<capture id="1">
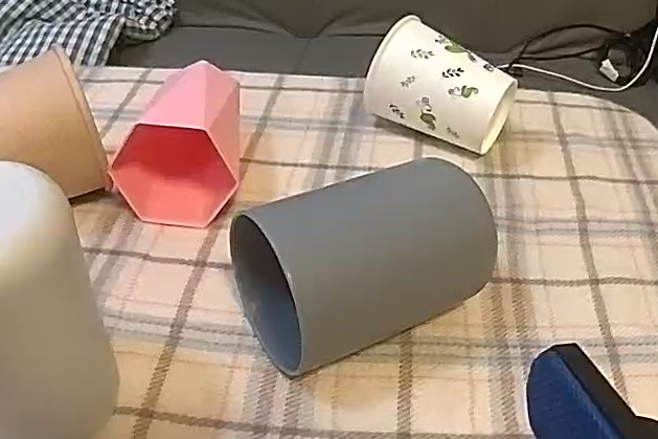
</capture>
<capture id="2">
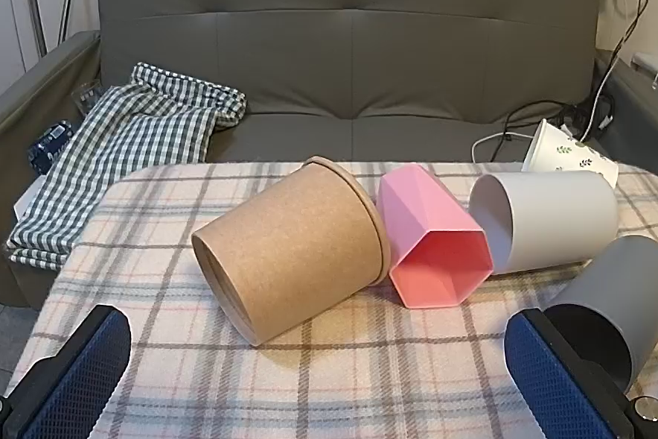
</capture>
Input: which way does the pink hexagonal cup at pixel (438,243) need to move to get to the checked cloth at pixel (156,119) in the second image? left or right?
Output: Left.
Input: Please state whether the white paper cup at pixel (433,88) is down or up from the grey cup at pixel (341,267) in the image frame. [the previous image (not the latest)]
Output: Up.
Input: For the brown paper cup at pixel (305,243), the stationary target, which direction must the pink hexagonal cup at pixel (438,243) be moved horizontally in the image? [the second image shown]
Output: Left.
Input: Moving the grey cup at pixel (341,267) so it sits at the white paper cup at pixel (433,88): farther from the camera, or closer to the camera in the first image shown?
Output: Farther.
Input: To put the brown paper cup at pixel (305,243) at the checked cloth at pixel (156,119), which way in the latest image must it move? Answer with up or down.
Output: Up.
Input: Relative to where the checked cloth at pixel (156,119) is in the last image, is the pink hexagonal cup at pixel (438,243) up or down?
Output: Down.
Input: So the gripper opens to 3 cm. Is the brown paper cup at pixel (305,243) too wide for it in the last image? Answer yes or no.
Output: Yes.
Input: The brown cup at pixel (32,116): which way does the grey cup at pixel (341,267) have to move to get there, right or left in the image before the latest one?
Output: Left.
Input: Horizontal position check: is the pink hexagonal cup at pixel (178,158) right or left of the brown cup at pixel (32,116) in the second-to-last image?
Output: Right.
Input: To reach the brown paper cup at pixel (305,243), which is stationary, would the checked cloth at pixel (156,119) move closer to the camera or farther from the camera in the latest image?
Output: Closer.
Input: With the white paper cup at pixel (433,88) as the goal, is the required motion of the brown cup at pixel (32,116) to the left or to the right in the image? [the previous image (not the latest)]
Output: Right.
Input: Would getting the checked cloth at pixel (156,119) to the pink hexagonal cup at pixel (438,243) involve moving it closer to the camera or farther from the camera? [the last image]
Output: Closer.
